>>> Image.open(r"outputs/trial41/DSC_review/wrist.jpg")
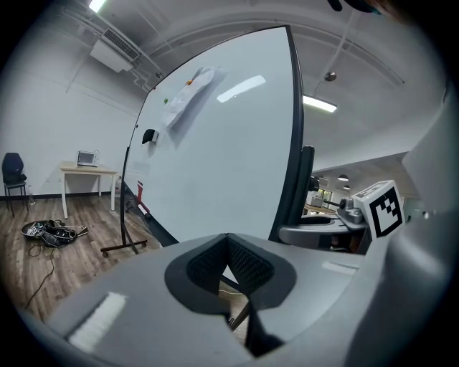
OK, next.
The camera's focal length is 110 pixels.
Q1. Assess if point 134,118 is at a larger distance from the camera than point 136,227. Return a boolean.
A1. True

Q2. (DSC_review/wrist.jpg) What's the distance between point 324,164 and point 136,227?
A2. 18.6 ft

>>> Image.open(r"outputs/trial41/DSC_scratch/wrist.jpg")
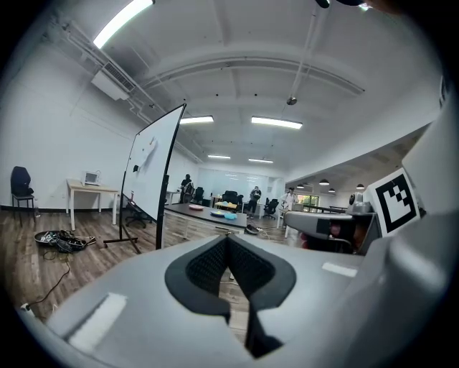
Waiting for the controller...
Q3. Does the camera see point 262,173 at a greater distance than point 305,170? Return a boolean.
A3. True

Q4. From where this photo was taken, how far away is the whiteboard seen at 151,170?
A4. 2.4 ft

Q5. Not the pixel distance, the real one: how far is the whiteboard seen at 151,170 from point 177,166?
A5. 14.9 ft

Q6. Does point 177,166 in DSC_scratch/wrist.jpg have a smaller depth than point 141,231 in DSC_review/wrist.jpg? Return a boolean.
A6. False

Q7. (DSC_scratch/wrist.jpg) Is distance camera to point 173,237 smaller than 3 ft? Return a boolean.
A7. False

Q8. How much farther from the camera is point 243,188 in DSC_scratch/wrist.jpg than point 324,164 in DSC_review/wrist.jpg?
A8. 8.0 ft

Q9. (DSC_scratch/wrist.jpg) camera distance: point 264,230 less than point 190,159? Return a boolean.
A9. True

